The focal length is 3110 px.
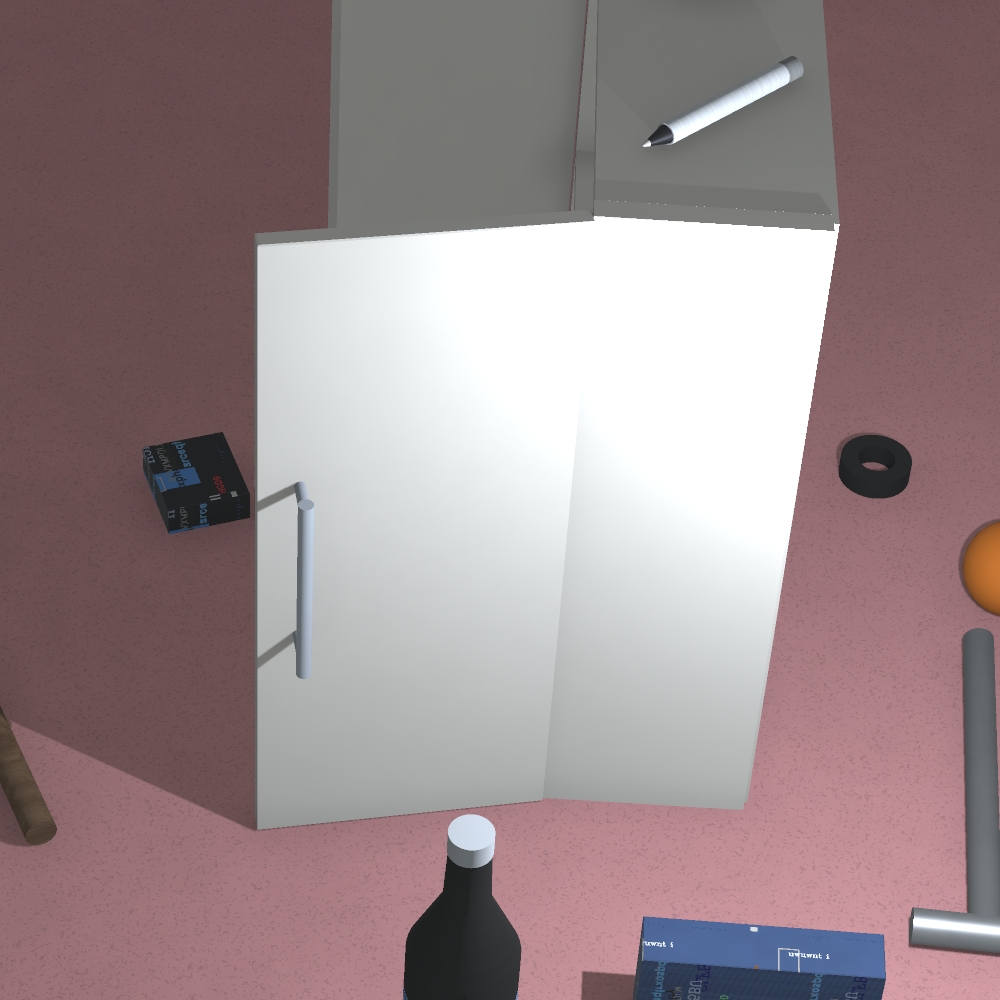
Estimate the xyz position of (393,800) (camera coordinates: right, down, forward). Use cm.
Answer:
(-8.0, 22.7, 234.4)

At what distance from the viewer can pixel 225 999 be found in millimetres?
2224

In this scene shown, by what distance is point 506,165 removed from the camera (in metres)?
2.491

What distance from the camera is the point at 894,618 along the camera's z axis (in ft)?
8.354

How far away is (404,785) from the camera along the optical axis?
7.661ft

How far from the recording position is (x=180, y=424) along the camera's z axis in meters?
2.675

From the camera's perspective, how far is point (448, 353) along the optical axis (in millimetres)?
2052

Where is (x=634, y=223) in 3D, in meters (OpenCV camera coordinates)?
(0.087, -0.178, 2.005)

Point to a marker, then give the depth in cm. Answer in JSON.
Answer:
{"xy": [726, 102], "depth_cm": 208.0}

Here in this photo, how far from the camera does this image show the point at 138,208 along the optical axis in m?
2.894

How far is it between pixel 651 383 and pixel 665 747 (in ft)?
1.180

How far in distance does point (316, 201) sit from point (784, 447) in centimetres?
90.1

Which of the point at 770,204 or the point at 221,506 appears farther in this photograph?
the point at 221,506

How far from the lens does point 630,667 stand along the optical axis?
2.282 meters

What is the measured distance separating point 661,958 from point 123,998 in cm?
38.8

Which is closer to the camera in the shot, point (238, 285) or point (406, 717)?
point (406, 717)

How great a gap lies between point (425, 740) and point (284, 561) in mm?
224

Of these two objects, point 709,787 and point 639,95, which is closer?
point 639,95
